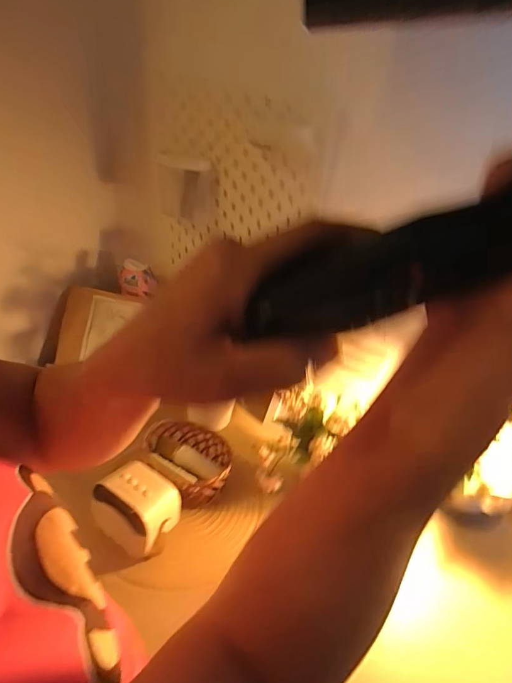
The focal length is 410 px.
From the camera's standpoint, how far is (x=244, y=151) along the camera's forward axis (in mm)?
740

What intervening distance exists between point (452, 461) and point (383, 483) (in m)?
0.035

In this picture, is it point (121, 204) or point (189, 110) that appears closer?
point (189, 110)

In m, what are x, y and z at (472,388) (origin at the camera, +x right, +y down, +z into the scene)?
(0.091, 0.021, 0.176)

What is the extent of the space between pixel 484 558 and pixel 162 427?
0.539 meters

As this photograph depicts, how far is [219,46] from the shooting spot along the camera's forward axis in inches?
23.22

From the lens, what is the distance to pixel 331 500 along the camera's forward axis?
0.712 feet

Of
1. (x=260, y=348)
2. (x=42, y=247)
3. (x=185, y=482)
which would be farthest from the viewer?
(x=42, y=247)

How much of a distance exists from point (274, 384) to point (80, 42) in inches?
29.75

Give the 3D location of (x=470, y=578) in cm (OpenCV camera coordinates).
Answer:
(31.2, 34.9, 59.0)

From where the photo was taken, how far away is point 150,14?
57.2 cm

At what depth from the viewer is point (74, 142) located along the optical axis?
2.522ft

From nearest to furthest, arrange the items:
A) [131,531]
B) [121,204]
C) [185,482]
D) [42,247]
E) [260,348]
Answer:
[260,348] < [131,531] < [185,482] < [42,247] < [121,204]

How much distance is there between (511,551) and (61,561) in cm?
65.4

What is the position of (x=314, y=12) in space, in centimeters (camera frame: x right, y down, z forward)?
(6.2, -35.0, 45.7)

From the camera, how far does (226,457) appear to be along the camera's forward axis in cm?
67.7

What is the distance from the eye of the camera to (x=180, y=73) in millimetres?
678

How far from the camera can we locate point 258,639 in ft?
0.666

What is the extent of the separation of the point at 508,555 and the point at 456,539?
0.069m

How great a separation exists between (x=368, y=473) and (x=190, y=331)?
119 millimetres

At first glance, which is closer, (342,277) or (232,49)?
(342,277)

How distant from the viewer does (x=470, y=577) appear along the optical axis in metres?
0.591

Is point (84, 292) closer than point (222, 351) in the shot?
No
